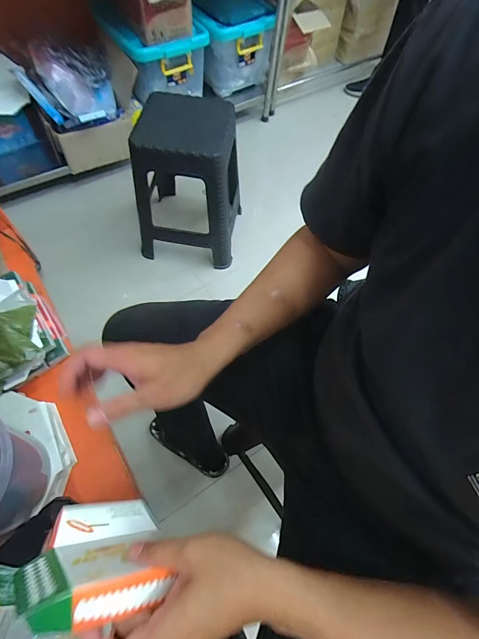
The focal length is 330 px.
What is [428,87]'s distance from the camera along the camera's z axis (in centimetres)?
19.3

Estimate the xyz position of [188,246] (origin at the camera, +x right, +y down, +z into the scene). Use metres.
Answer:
(-0.184, -0.260, 1.172)

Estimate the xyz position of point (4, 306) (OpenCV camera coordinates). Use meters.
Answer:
(-0.589, -0.034, 0.818)

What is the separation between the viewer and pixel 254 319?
36.3 cm

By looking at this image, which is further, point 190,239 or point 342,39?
point 342,39

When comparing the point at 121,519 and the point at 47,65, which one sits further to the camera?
the point at 47,65

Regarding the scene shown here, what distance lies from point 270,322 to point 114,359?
0.174 metres

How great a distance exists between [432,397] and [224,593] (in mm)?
215

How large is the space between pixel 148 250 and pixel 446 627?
1134mm

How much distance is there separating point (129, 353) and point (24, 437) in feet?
1.842

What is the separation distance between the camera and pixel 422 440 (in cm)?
25.4

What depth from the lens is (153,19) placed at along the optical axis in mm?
1247

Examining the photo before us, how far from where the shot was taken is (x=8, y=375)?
747mm

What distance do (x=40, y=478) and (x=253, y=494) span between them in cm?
56.4

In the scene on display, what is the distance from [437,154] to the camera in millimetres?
197

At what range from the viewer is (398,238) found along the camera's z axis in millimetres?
241

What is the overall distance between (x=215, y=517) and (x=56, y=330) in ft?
2.238

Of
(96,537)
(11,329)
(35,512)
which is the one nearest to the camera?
(96,537)

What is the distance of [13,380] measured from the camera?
768 millimetres

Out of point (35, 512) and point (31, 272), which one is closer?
point (35, 512)

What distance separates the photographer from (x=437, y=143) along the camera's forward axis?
0.195 m

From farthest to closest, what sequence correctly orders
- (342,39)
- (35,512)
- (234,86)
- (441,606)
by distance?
(342,39) > (234,86) > (35,512) > (441,606)

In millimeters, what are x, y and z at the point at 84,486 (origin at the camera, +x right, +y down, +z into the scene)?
(-380, 407, 799)
